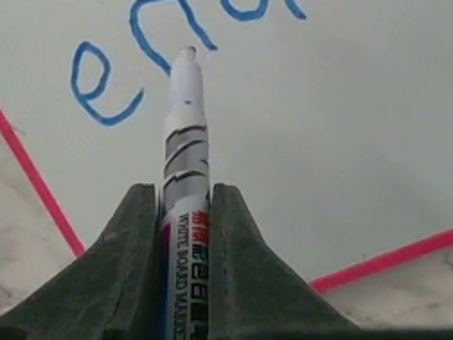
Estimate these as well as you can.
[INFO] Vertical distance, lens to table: 309 mm
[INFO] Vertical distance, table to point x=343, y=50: 73 mm
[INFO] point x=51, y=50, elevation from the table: 100 mm
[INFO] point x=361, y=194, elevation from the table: 47 mm
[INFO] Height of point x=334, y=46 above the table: 74 mm
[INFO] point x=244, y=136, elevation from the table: 66 mm
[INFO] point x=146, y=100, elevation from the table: 80 mm
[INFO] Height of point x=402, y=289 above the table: 0 mm
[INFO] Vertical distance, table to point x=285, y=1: 85 mm
